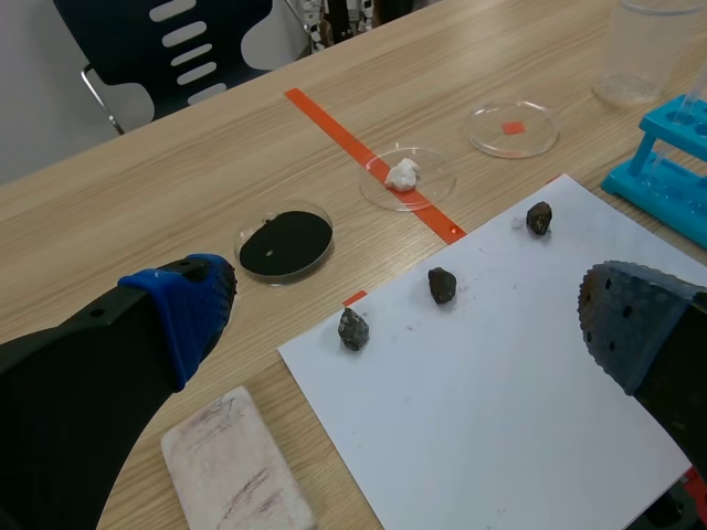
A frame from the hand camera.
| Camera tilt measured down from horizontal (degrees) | 51 |
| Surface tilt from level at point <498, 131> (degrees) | 0 |
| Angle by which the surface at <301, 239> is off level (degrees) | 3 |
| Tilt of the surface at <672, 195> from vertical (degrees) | 85 |
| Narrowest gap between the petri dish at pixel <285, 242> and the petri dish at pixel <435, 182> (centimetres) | 4.3 |
